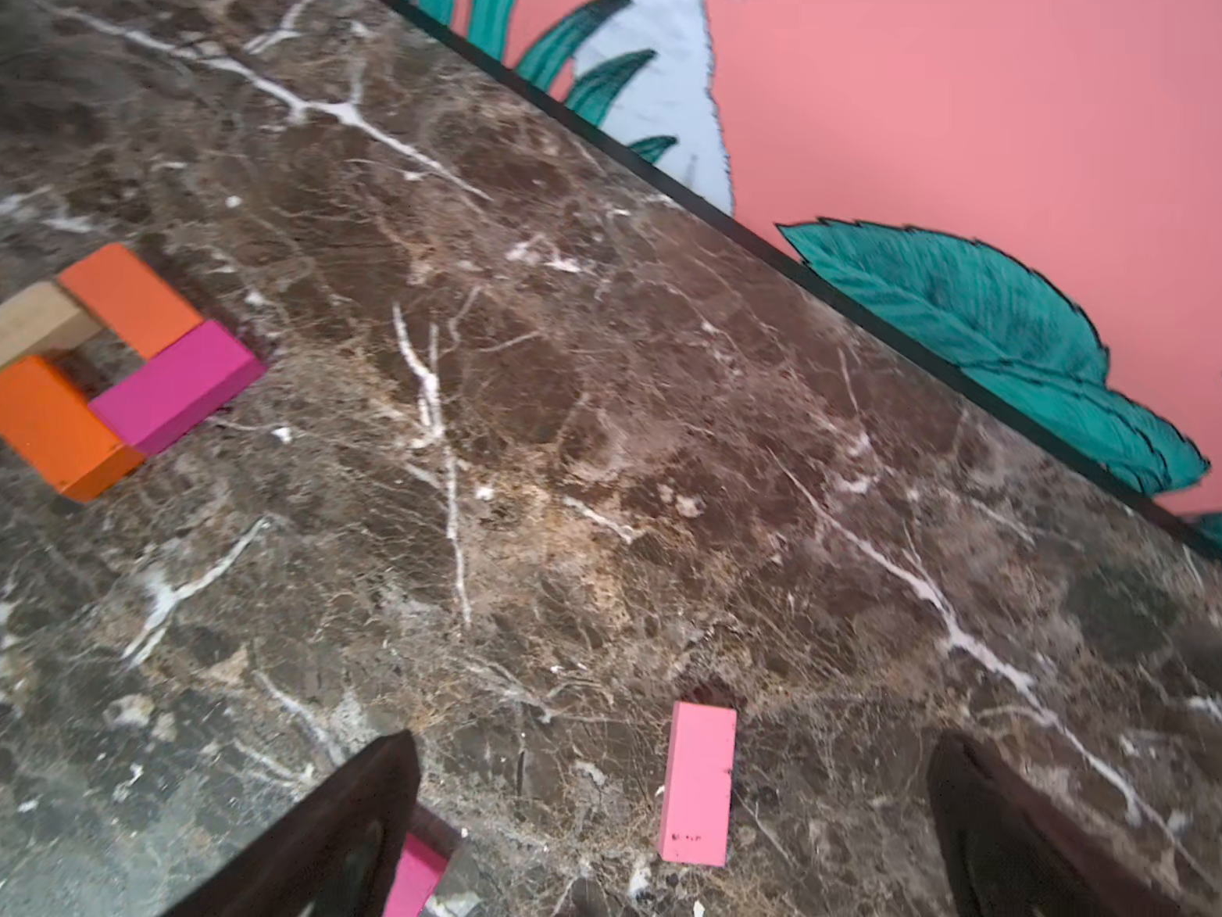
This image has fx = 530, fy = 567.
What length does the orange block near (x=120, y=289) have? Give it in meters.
0.059 meters

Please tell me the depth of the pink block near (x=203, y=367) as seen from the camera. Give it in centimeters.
25.0 centimeters

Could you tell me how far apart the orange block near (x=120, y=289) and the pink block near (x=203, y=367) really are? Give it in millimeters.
55 millimeters

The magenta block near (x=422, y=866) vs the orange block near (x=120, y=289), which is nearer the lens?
the magenta block

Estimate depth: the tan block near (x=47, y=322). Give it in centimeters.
24.2 centimeters

